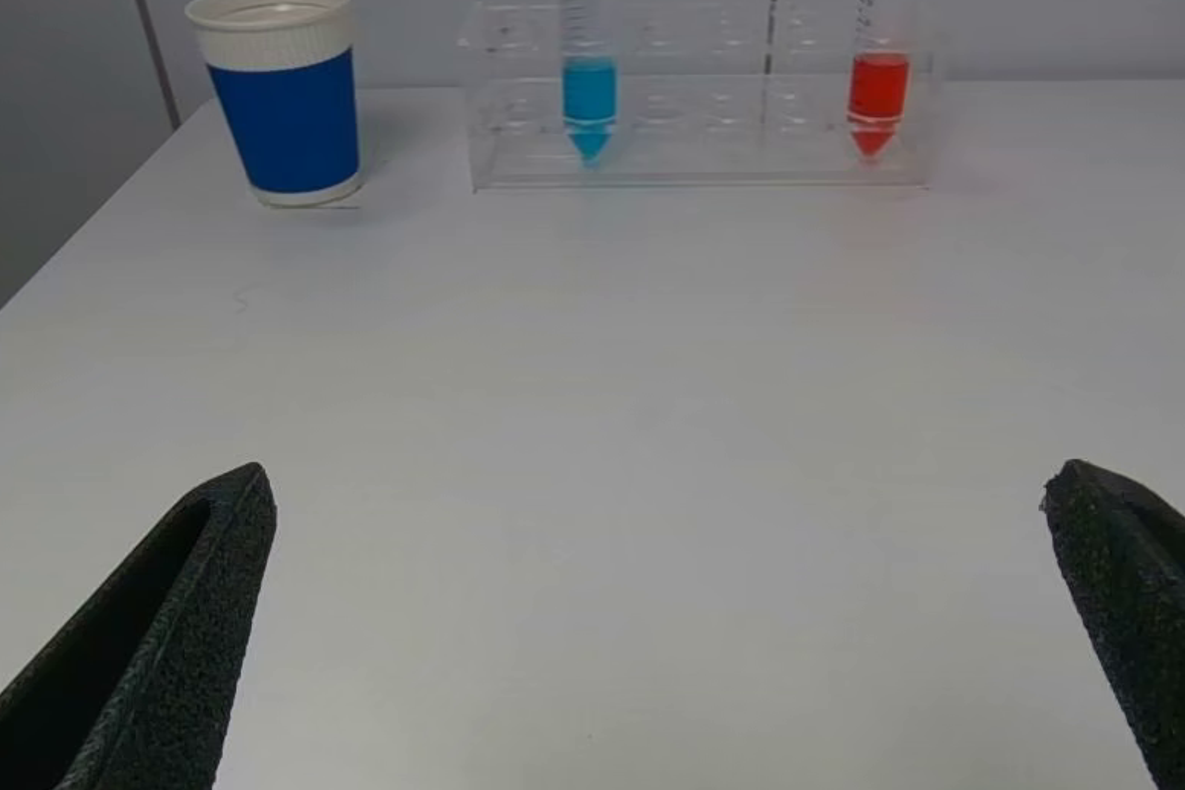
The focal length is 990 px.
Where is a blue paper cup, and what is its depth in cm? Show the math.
Pixel: (276, 28)
Edges: (219, 99), (353, 88)
Size in pixels = √((353 - 219)² + (99 - 88)²) = 134 px
Actual size ≈ 6.4 cm
Depth = focal length × actual size / size in pixels = 990 × 6.4 / 134 = 47.3 cm
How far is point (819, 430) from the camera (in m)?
0.353
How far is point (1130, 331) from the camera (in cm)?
40.2
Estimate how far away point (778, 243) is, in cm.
46.6
